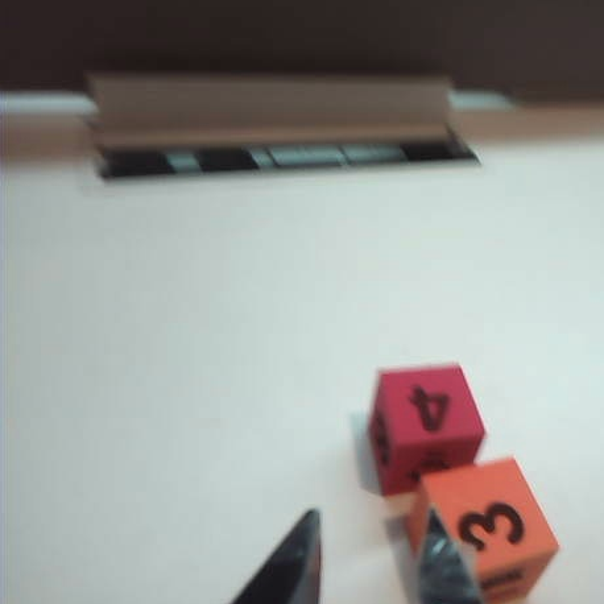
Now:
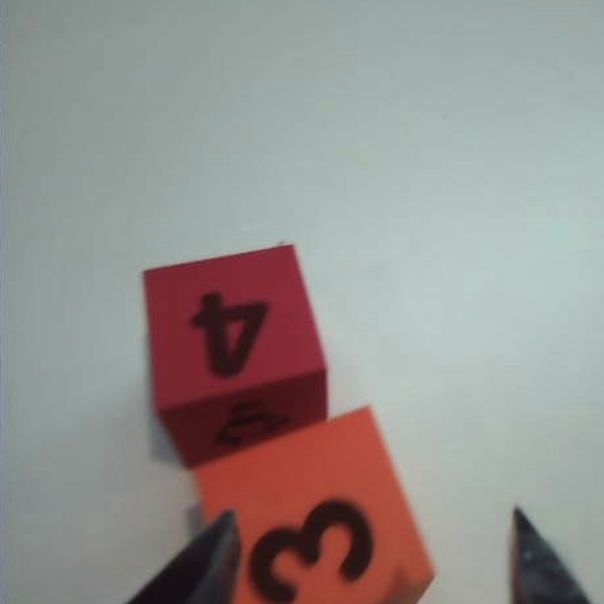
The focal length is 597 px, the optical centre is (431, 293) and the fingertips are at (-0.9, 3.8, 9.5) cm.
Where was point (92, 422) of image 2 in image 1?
[322, 462]
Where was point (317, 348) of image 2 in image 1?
[479, 422]
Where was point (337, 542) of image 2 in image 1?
[503, 523]
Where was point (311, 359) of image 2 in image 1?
[477, 427]
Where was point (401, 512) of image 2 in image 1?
[537, 513]
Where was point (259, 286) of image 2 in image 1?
[443, 386]
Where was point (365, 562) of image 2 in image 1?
[520, 535]
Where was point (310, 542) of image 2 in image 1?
[489, 521]
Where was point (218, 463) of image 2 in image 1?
[433, 475]
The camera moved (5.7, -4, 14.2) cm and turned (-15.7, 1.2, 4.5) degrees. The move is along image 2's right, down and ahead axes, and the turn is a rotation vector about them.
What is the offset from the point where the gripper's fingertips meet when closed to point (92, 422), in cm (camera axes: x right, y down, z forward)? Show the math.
Same point in image 1: (322, 462)
Lens distortion: small
Without the rotation = (322, 462) rotated by (15.7, -1.2, -4.5) degrees = (320, 303)
Shift in x = 320 − 92 = 228 px
Pixels from centre = 320 − 431 = -111 px
Depth = (focal length × move right − pixels from centre × move ahead) / shift = (597 × 5.7 − (-111) × 14.2) / 228 = (3402.9 − (-1576.2)) / 228 = 4979.1 / 228 = 21.8 cm
Right of the camera = (x − centre x) × depth / focal length = (92 − 431) × 21.8 / 597 = -12.4 cm
Down from the camera = (y − centre y) × depth / focal length = (422 − 293) × 21.8 / 597 = 4.7 cm
From the fingertips = (right, down, depth) − fingertips = (-12.4, 4.7, 21.8) − (-0.9, 3.8, 9.5) = (-11.5, 0.9, 12.3) cm
Between the fingers? no
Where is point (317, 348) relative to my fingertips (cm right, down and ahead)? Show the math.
Same point in image 1: (479, 422)
Lens distortion: small
Without the rotation = (479, 422) rotated by (15.7, -1.2, -4.5) degrees = (469, 253)
Shift in x = 469 − 317 = 152 px
Pixels from centre = 469 − 431 = 38 px
Depth = (focal length × move right − pixels from centre × move ahead) / shift = (597 × 5.7 − 38 × 14.2) / 152 = (3402.9 − 539.6) / 152 = 2863.3 / 152 = 18.8 cm
Right of the camera = (x − centre x) × depth / focal length = (317 − 431) × 18.8 / 597 = -3.6 cm
Down from the camera = (y − centre y) × depth / focal length = (348 − 293) × 18.8 / 597 = 1.7 cm
From the fingertips = (right, down, depth) − fingertips = (-3.6, 1.7, 18.8) − (-0.9, 3.8, 9.5) = (-2.7, -2.1, 9.3) cm
Between the fingers? no
